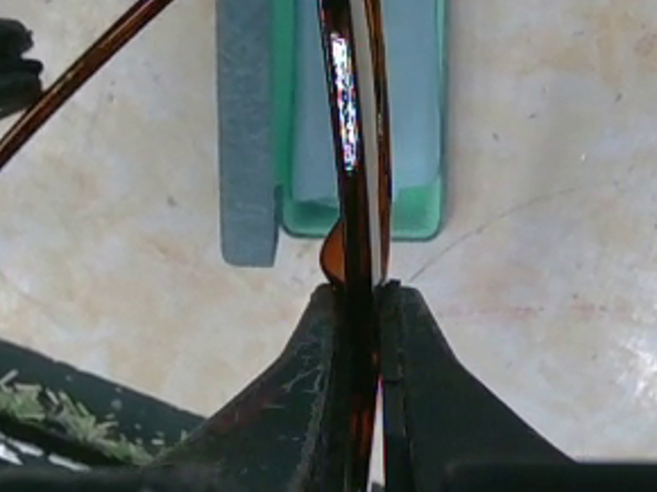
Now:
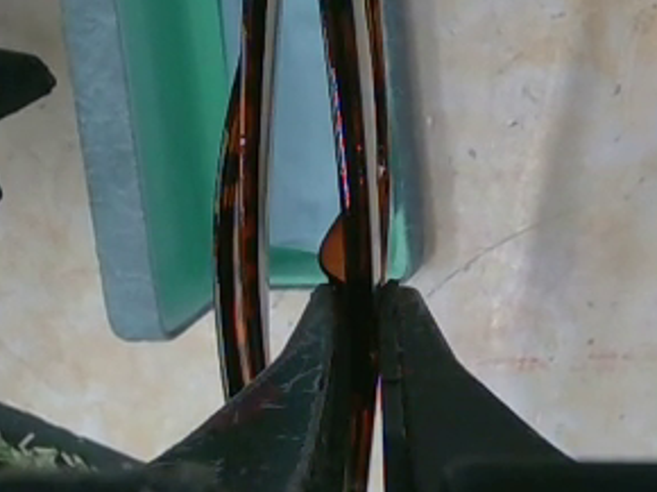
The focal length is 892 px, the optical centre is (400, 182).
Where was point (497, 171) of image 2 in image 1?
[514, 153]
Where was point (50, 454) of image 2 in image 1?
[33, 391]
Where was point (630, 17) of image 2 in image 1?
[635, 41]
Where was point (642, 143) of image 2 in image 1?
[633, 141]
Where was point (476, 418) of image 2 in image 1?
on the gripper
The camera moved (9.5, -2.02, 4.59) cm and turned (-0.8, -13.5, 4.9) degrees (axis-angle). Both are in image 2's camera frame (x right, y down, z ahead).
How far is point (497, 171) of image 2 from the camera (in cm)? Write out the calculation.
In image 1: (514, 153)
Lens distortion: small
Corrected for the turn = (514, 153) rotated by (0.8, 13.5, -4.9) degrees = (735, 119)
Disparity in x = 735 - 497 = 238 px
Pixels from centre = 735 - 400 = 335 px
Depth = (focal length * move right - pixels from centre * move ahead) / disparity = (892 * 9.5 - 335 * 4.59) / 238 = (8474 - 1537.65) / 238 = 6936.35 / 238 = 29.1 cm
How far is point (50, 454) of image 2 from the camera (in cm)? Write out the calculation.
In image 1: (33, 391)
Lens distortion: small
Corrected for the turn = (33, 391) rotated by (0.8, 13.5, -4.9) degrees = (278, 385)
Disparity in x = 278 - 50 = 228 px
Pixels from centre = 278 - 400 = -122 px
Depth = (focal length * move right - pixels from centre * move ahead) / disparity = (892 * 9.5 - (-122) * 4.59) / 228 = (8474 - (-559.98)) / 228 = 9033.98 / 228 = 39.6 cm
